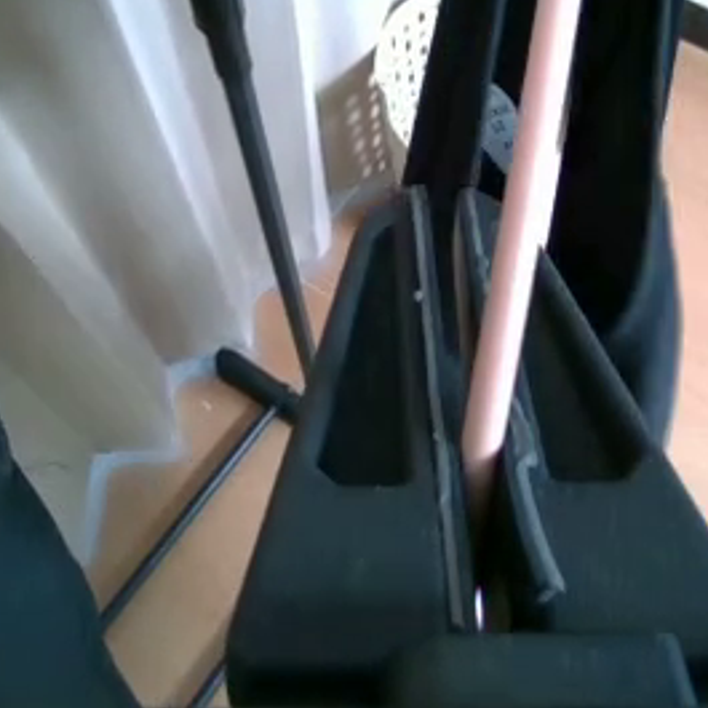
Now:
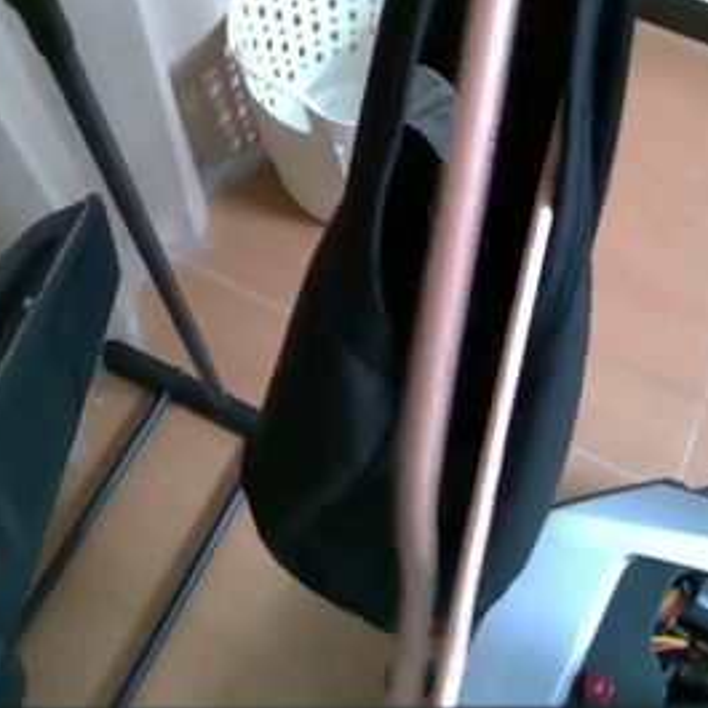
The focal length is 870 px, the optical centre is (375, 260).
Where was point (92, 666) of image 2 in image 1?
[173, 667]
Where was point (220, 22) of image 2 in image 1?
[368, 54]
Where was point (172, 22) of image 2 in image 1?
[323, 52]
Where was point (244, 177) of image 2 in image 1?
[369, 204]
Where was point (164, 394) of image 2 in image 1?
[271, 408]
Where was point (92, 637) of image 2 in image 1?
[176, 638]
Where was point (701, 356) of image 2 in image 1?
out of view
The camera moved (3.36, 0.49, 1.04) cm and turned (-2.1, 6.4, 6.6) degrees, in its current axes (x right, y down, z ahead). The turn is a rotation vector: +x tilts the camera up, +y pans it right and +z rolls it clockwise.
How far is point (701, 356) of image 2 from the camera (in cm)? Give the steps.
Same point in image 1: out of view, so can't triangulate
Estimated depth ≈ 127.5 cm
